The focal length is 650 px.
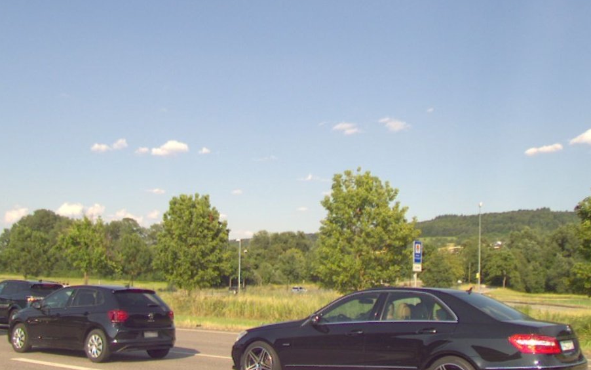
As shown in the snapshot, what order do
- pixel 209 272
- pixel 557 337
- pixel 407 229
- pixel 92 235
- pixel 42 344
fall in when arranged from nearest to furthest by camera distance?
pixel 557 337 < pixel 42 344 < pixel 407 229 < pixel 209 272 < pixel 92 235

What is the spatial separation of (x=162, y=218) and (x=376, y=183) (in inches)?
693

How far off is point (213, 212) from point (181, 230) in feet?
11.1

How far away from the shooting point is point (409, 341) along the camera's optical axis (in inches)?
311

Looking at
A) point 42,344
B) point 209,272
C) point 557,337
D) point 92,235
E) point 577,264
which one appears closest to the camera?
point 557,337

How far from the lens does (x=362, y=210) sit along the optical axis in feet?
125

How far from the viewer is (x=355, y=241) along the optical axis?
3896 centimetres

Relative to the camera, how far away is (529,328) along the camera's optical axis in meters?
7.25

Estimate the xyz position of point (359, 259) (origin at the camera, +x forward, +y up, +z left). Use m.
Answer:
(39.06, -4.33, -3.70)

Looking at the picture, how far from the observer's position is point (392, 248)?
39159mm

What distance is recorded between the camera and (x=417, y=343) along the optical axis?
25.8ft

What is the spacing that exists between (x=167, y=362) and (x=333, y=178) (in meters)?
27.3

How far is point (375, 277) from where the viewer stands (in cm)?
3765

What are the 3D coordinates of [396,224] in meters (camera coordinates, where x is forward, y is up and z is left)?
(37.77, -2.21, -5.61)

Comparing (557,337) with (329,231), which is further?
(329,231)

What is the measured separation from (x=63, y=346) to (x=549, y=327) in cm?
886

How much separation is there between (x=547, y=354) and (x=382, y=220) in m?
30.2

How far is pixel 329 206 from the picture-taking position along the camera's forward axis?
38.5 meters

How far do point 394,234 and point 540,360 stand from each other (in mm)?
30395

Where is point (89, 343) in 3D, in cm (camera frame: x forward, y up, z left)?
(1161, -283, 383)

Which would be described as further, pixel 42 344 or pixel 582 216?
pixel 582 216

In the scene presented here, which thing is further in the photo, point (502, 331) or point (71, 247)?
point (71, 247)

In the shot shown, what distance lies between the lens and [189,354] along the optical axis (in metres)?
14.2
